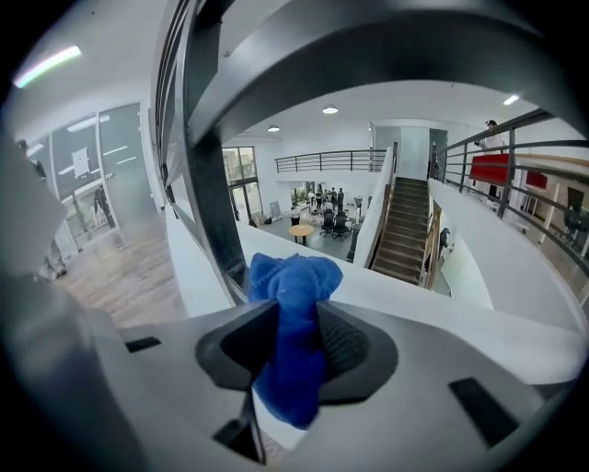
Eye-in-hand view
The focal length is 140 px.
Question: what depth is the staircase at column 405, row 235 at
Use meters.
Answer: The depth of the staircase at column 405, row 235 is 3.23 metres.

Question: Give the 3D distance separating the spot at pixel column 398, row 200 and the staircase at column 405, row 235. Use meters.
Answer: The real-world distance between the spot at pixel column 398, row 200 and the staircase at column 405, row 235 is approximately 1.31 metres.

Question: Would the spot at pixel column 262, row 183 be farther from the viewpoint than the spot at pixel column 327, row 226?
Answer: yep

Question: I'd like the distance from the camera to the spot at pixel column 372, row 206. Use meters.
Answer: The camera's distance to the spot at pixel column 372, row 206 comes out to 2.34 metres.

